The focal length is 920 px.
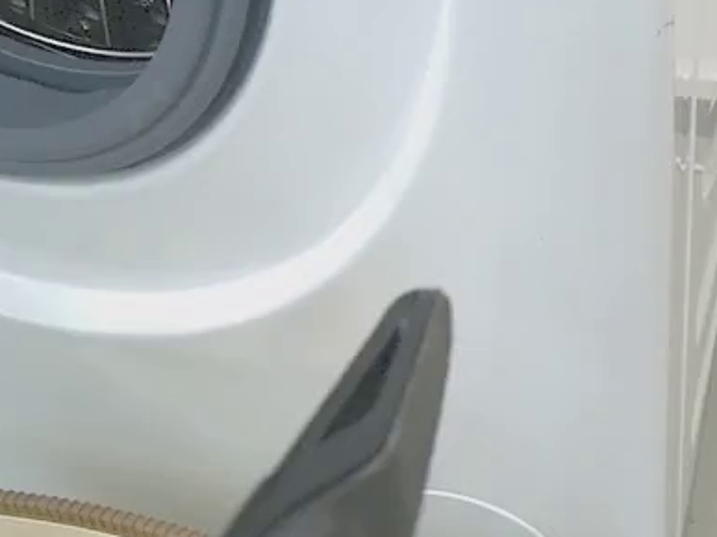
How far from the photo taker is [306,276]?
1.331 feet

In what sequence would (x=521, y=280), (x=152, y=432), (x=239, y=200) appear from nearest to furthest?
(x=521, y=280) → (x=239, y=200) → (x=152, y=432)

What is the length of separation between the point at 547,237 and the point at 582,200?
0.080 feet

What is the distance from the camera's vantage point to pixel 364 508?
0.084 meters

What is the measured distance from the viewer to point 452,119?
0.308 m

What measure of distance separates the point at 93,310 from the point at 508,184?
10.24 inches

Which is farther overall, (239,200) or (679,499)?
(679,499)

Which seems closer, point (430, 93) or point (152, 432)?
point (430, 93)

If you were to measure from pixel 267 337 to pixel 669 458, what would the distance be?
0.194 metres

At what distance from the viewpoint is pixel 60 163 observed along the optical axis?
44.8 centimetres

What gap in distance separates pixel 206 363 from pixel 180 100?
0.146m

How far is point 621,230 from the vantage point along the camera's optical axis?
310 millimetres

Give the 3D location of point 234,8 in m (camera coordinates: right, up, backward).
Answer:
(-0.042, 0.092, -0.341)

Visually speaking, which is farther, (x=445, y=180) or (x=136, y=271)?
(x=136, y=271)

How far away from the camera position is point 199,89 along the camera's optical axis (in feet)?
1.233

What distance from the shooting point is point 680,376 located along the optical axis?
0.402 metres

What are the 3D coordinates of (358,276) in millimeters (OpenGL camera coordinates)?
(0, -3, -384)

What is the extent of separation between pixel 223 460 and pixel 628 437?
24.8 cm

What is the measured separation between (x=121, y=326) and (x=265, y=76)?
0.592 ft

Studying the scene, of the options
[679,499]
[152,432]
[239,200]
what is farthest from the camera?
[152,432]

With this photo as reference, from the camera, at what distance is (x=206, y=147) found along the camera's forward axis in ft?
1.316

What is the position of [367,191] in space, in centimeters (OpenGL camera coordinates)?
(0.4, 3.1, -37.1)

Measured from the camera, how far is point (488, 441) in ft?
1.419
